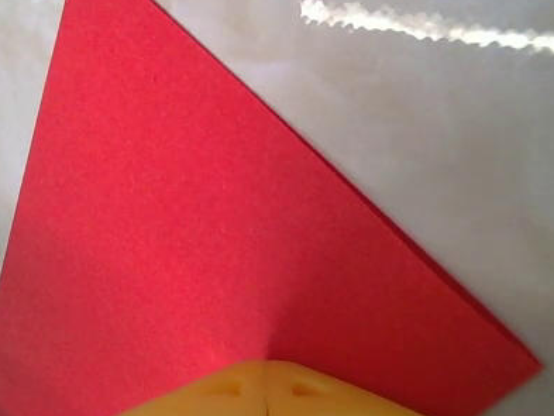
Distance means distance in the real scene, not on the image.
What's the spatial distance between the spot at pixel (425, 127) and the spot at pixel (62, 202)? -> Somewhere around 8.3 cm.
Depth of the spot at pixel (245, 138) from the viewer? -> The camera is 8.2 cm from the spot at pixel (245, 138).
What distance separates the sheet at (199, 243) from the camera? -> It's about 9.5 cm away.
